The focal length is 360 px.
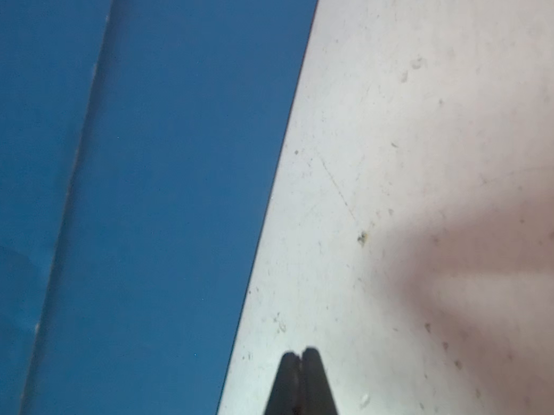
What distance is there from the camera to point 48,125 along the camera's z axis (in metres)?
0.096

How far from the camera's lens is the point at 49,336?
115 millimetres

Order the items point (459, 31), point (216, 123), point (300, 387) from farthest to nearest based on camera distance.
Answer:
point (216, 123) → point (459, 31) → point (300, 387)

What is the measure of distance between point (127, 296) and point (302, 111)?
91 millimetres

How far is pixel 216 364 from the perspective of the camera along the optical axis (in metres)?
0.163

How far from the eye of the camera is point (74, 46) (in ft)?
0.309

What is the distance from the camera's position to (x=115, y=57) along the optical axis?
10.1 centimetres

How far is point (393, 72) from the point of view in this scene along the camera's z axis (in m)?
0.119

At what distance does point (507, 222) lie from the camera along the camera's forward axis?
9.3 cm

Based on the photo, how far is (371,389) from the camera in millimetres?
119

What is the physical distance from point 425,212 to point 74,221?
0.104m

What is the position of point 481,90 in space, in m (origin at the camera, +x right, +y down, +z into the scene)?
(0.061, -0.032, 0.099)

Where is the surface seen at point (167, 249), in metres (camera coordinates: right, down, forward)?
(-0.038, 0.013, 0.132)

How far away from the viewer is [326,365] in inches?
5.19

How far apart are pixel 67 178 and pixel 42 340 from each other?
0.148 ft

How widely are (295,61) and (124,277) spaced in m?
0.099

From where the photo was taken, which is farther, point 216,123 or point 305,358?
point 216,123

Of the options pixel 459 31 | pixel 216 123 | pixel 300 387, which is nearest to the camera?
pixel 300 387

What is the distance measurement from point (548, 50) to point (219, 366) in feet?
0.530

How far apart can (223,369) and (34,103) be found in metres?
0.123

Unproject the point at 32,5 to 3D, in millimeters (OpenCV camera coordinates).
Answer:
(-58, -46, 86)

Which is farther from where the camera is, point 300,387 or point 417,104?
point 417,104

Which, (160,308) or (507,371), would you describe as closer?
(507,371)
